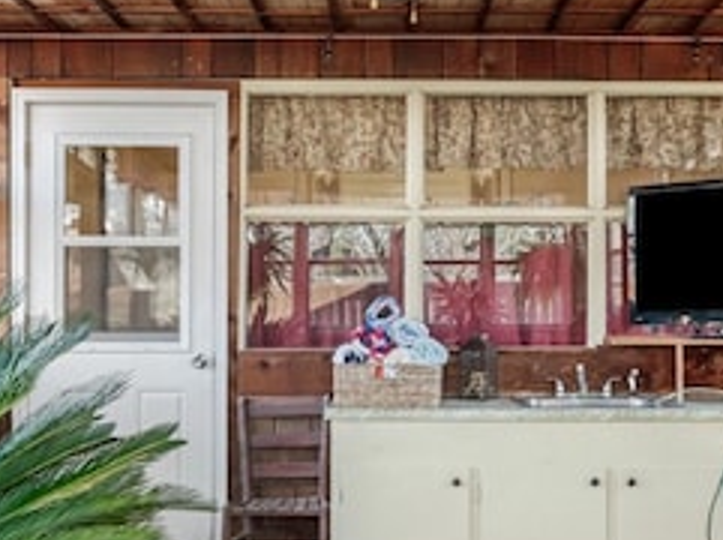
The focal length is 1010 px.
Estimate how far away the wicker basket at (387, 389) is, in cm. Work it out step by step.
Opposite edges: (332, 386), (442, 387)
Actual span: about 41.9 cm
Span in pixels = sqrt((442 - 332)^2 + (387 - 386)^2) = 110 px
Distance = focal length * actual span / span in pixels = 1010 * 41.9 / 110 = 384.7 cm
